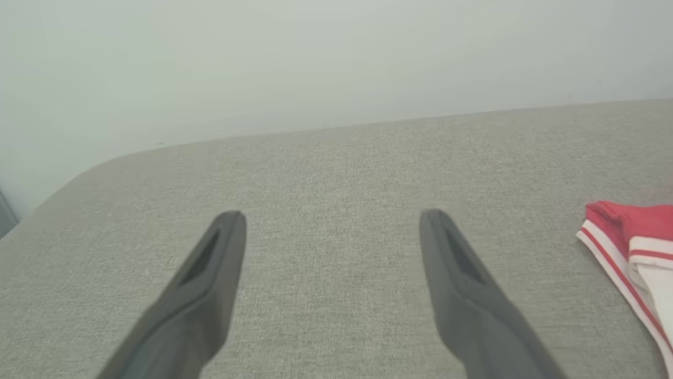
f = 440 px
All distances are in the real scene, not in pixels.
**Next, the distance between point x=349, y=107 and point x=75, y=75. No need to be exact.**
44 cm

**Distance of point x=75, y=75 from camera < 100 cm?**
Yep

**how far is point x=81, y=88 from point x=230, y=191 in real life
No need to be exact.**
47 cm

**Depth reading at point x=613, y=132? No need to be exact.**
40 cm

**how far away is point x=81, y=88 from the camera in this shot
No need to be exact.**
72 cm

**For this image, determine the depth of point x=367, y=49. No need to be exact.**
64 cm

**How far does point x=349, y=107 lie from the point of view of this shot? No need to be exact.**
68 cm

